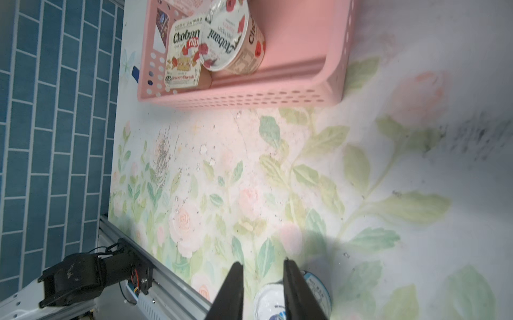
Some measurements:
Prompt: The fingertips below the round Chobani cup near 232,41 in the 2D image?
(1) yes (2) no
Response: 1

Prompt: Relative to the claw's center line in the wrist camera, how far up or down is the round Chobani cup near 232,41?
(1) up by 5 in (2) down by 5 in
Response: 1

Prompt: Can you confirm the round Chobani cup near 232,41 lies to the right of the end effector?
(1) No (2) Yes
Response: 1

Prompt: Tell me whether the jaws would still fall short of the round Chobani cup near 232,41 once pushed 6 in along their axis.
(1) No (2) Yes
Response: 2

